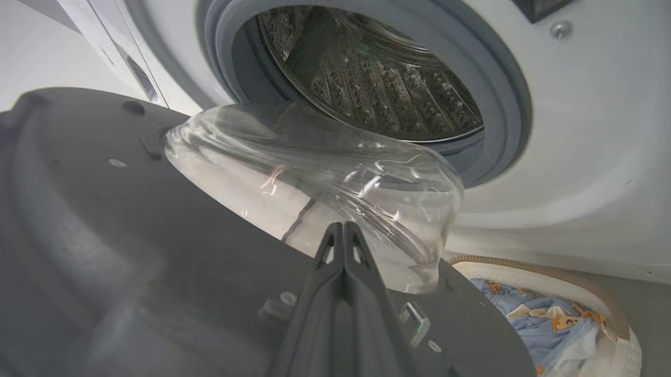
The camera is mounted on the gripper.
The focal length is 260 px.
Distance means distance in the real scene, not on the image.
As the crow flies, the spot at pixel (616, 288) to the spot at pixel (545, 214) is 0.125 metres.
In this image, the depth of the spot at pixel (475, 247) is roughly 0.437 metres.
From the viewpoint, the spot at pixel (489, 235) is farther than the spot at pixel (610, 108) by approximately 0.255 metres.
